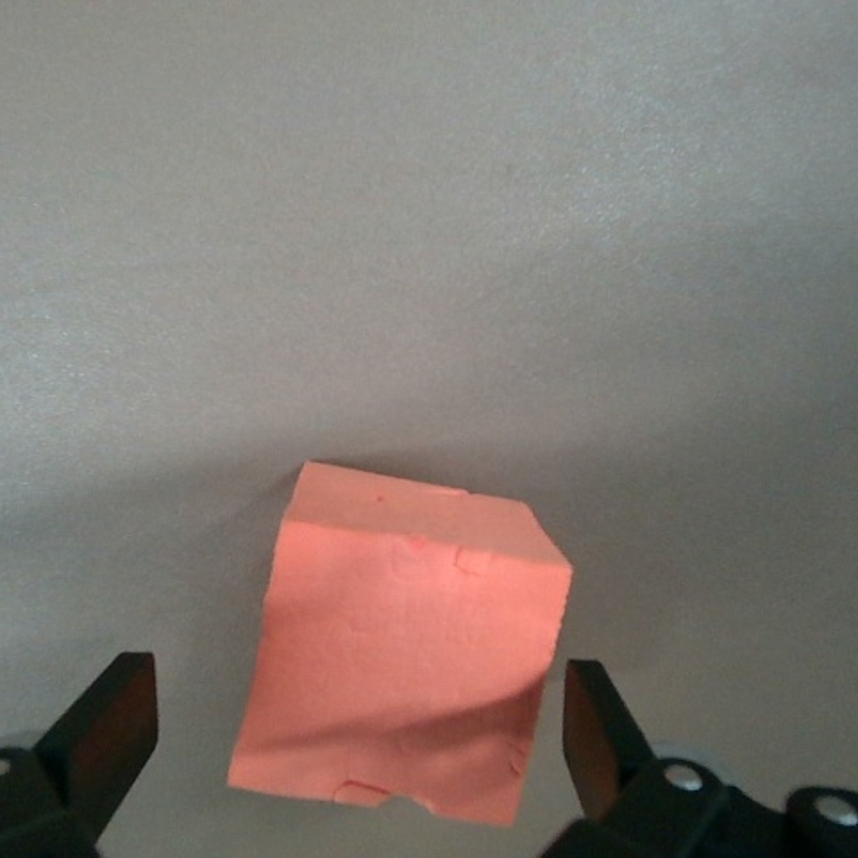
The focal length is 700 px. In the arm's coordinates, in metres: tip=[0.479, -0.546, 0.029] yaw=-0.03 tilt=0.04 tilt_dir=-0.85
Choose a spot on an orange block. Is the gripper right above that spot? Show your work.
Orange block: at (399, 655)
Going straight down, the gripper lands at: (360, 698)
Error right in the picture: about 0.009 m
Error up in the picture: about 0.021 m
Picture right, in the arm's axes = (cos(yaw), sin(yaw)) = (cos(-0.03), sin(-0.03)) = (1.000, -0.030)
Picture up, in the arm's axes = (-sin(yaw), cos(yaw)) = (0.030, 1.000)
Move = error right * picture right + error up * picture up = 0.009 * (1.000, -0.030) + 0.021 * (0.030, 1.000) = (0.010, 0.021) m
New position = tip + move = (0.479, -0.546) + (0.010, 0.021) = (0.489, -0.525) m
Length of the move = sqrt(0.010^2 + 0.021^2) = 0.023 m
Lined up (within 0.02 m)? 0.023 >= 0.02, so no
